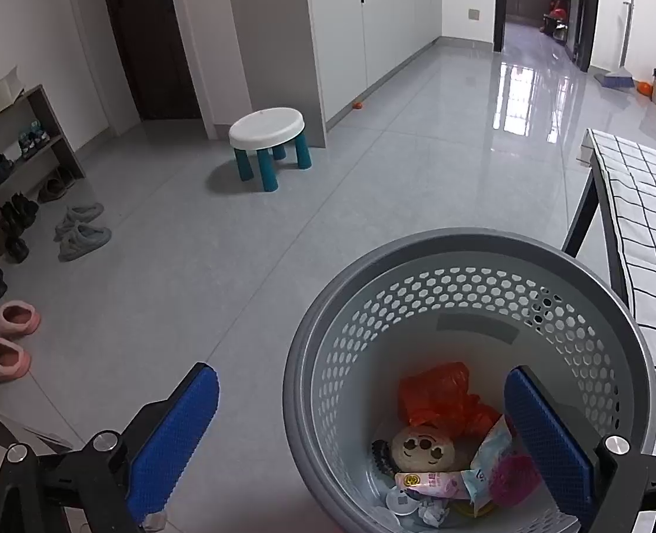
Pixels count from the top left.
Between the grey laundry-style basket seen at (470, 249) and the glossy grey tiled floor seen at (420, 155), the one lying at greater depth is the glossy grey tiled floor.
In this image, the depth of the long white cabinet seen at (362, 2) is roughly 1.23 m.
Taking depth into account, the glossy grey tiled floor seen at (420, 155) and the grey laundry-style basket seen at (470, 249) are 1.06 m apart.
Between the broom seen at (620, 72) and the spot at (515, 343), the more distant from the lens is the broom seen at (620, 72).
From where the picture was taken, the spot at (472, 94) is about 1.66 m away.
